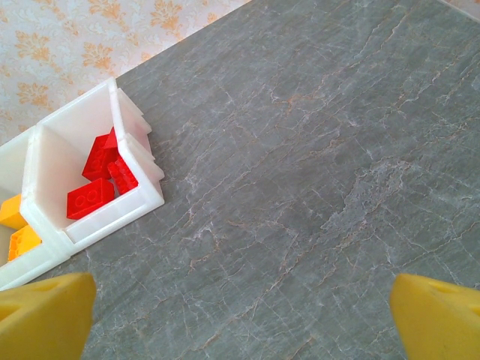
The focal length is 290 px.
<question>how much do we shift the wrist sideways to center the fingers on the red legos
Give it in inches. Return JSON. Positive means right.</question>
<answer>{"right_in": -6.4}</answer>
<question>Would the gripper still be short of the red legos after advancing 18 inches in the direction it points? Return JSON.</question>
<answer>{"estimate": false}</answer>
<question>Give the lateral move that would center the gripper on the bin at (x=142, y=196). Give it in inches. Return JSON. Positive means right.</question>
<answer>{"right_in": -4.1}</answer>
